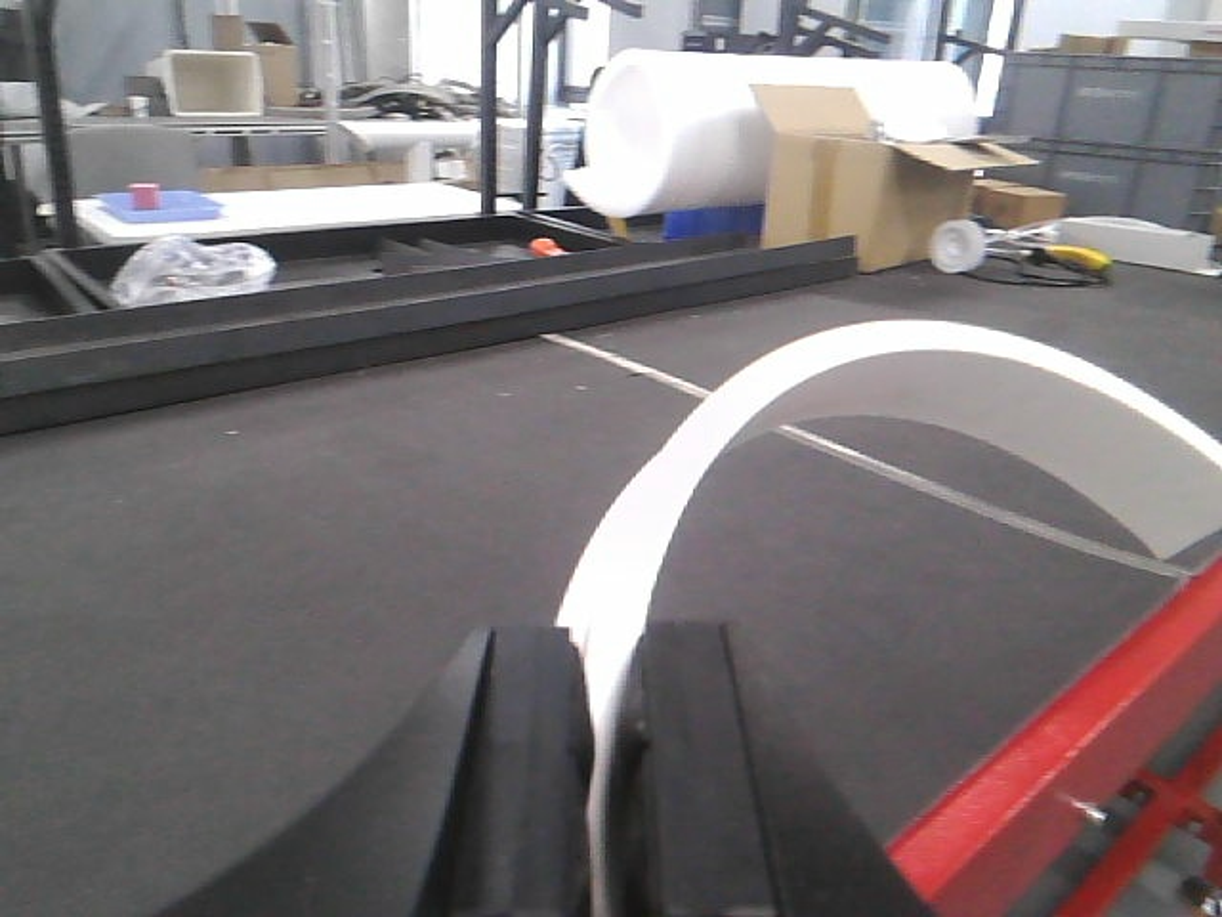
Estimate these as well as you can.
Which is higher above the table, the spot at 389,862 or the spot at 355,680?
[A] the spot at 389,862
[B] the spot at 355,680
A
